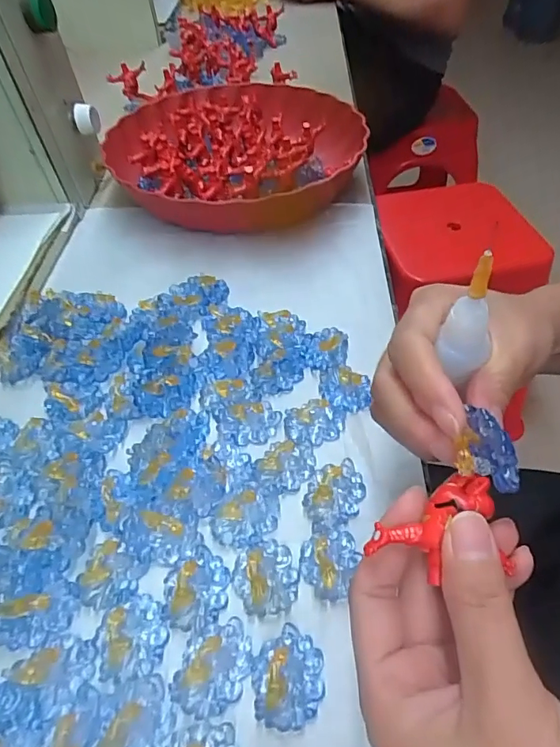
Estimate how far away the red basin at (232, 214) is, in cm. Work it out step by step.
Edge pixels: (103, 158), (369, 131)
Actual size ≈ 26.0 cm
Size in pixels = √((369 - 103)² + (158 - 131)²) = 267 px
Focal length ≈ 490 px
Depth = focal length · actual size / size in pixels = 490 · 26.0 / 267 = 47.7 cm
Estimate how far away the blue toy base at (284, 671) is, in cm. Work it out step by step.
Edge pixels: (287, 622), (293, 731)
Actual size ≈ 4.7 cm
Size in pixels = √((293 - 287)² + (731 - 622)²) = 109 px
Depth = focal length · actual size / size in pixels = 490 · 4.7 / 109 = 21.1 cm
